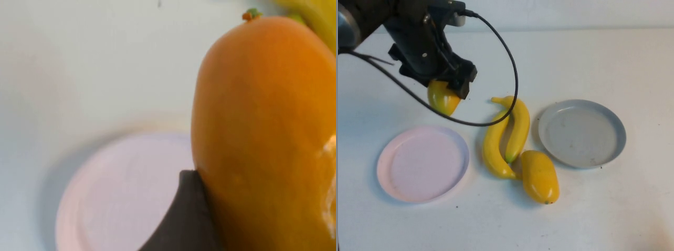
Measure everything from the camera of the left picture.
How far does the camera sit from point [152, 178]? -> 28.7 centimetres.
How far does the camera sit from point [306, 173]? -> 7.6 centimetres.
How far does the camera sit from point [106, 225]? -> 29.0 centimetres.
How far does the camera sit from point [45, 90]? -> 28.5 centimetres.
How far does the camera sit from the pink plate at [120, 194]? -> 28.7 centimetres.
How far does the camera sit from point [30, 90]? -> 28.5 centimetres.
